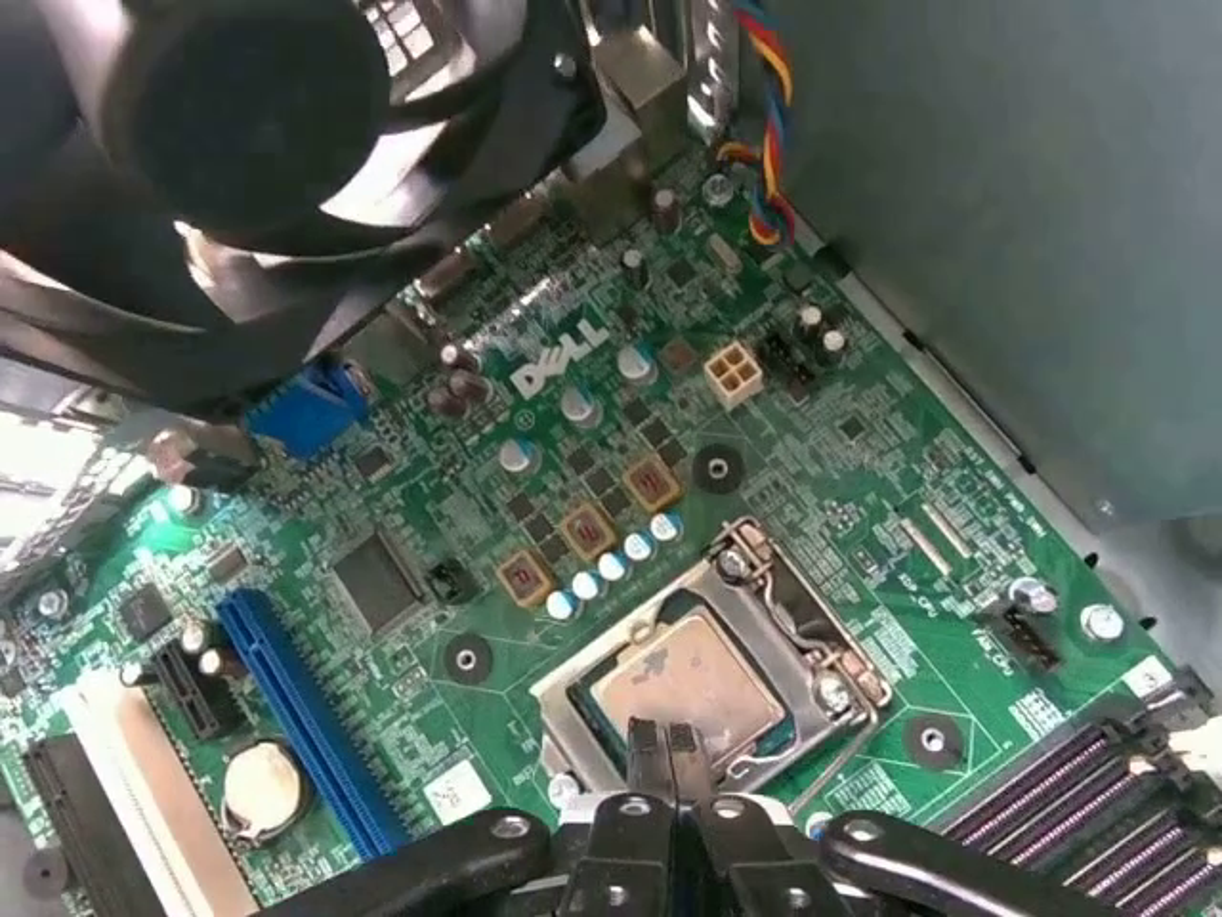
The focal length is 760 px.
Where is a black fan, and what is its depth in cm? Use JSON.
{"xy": [337, 138], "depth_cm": 10.6}
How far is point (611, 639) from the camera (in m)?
0.170
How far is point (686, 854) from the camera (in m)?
0.110
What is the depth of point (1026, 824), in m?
0.150
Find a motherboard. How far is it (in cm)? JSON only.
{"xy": [669, 491], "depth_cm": 17.2}
